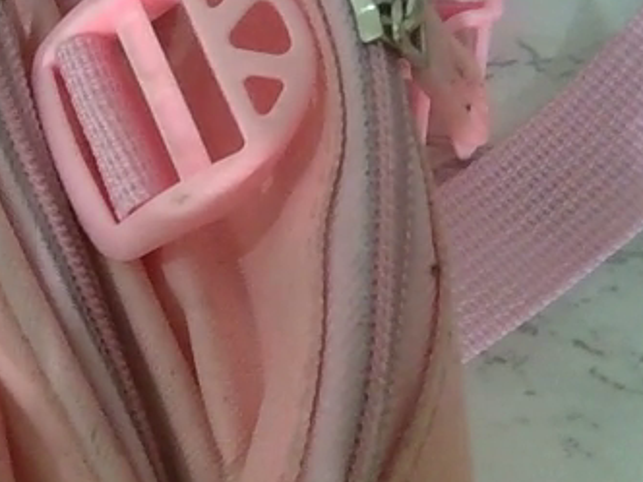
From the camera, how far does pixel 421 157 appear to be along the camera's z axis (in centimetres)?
9.2

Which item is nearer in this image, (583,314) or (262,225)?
(262,225)

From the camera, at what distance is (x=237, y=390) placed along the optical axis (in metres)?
0.090

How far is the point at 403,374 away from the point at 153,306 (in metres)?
0.032

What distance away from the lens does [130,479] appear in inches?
3.50

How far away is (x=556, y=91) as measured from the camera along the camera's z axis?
5.05 inches

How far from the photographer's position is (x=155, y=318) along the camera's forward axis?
0.306 feet

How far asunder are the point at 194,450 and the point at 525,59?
0.274ft

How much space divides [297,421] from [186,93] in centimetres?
4.2

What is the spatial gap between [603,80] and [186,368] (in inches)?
2.89

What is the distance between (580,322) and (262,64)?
6.6 centimetres

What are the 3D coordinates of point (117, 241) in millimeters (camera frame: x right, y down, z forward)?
(-25, 0, 90)

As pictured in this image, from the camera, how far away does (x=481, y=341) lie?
12.3cm

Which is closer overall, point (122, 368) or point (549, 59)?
point (122, 368)

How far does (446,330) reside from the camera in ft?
0.298

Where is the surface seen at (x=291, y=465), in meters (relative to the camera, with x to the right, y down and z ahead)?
(-0.003, 0.023, 0.078)

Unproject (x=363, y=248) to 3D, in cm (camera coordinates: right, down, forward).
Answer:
(0.4, 0.1, 8.4)

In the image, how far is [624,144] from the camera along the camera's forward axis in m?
0.117

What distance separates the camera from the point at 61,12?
104 millimetres

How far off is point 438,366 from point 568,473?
1.71 inches

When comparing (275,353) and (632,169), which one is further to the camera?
(632,169)
